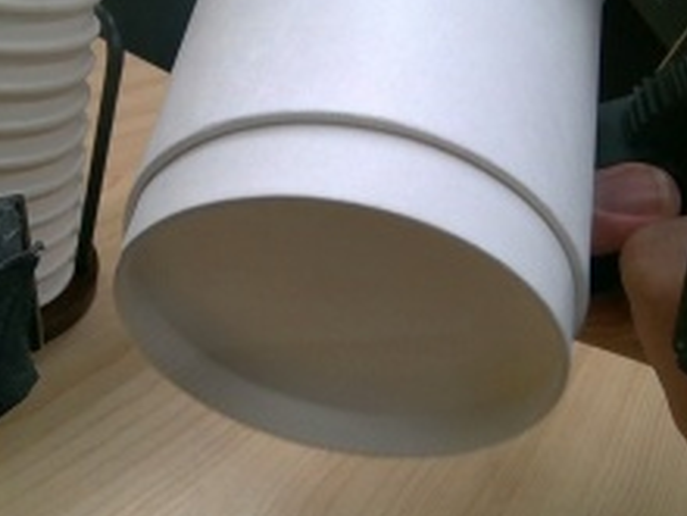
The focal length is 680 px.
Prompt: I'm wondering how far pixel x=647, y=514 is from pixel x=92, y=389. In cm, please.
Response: roughly 23.3 cm

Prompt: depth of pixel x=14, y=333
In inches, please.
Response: roughly 3.2 in

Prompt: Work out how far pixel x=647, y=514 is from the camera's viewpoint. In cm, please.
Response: roughly 29.7 cm

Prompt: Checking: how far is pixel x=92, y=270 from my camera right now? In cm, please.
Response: roughly 30.5 cm

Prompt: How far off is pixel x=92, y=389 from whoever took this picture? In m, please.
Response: roughly 0.267 m

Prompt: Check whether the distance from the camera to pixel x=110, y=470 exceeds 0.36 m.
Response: no

